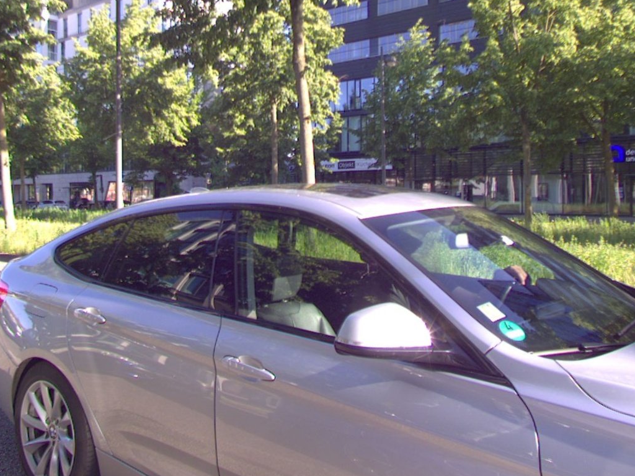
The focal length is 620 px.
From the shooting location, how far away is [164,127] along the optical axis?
106 ft

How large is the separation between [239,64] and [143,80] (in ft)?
23.5

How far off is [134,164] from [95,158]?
11.6ft

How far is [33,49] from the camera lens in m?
14.8

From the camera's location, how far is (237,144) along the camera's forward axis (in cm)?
3646

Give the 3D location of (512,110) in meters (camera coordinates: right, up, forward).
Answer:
(5.77, 3.74, 18.88)

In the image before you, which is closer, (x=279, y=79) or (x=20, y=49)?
(x=20, y=49)

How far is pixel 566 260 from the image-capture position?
2932 millimetres

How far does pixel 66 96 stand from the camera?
99.0 ft

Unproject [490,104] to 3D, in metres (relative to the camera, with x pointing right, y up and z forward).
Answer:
(5.03, 3.84, 18.53)

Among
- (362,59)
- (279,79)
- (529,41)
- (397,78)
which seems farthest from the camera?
(362,59)

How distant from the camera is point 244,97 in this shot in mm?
24817

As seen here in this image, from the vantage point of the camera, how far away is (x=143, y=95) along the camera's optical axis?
28.4 metres

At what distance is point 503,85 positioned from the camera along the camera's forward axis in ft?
62.0

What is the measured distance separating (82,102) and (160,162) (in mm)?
12529

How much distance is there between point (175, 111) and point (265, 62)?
9.47 meters

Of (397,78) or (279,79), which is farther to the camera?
(397,78)

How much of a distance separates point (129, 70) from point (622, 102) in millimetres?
22304

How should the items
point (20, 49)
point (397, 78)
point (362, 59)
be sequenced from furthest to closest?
point (362, 59) > point (397, 78) > point (20, 49)

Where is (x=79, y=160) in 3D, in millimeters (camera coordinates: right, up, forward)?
(-20958, 6554, 52180)

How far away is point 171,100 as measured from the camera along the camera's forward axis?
2948 cm

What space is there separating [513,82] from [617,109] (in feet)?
34.4

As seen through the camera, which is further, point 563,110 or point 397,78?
point 397,78
